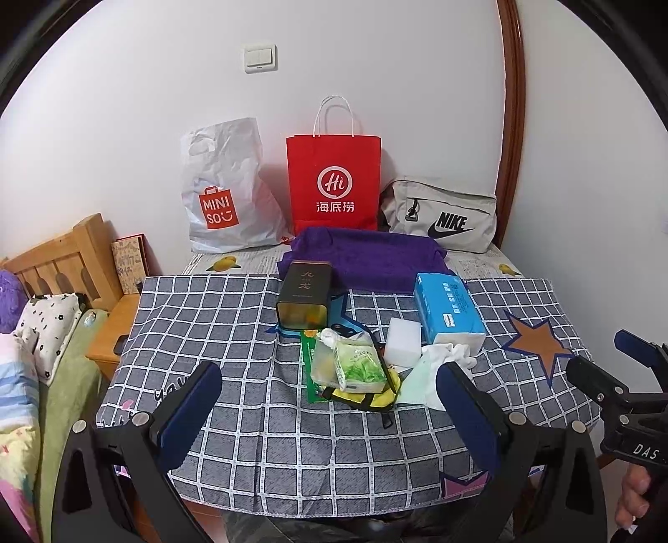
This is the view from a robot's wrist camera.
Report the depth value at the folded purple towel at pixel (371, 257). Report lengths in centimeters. Close to 60.0 centimeters.
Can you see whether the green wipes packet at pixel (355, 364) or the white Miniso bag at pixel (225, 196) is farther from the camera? My answer is the white Miniso bag.
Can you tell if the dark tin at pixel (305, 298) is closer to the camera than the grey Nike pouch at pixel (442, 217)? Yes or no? Yes
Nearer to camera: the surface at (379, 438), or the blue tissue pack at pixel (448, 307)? The surface at (379, 438), I think.
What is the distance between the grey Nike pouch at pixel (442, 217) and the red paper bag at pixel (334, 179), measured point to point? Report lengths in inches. It's about 11.8 inches.
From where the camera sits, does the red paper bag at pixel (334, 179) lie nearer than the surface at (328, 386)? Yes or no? No
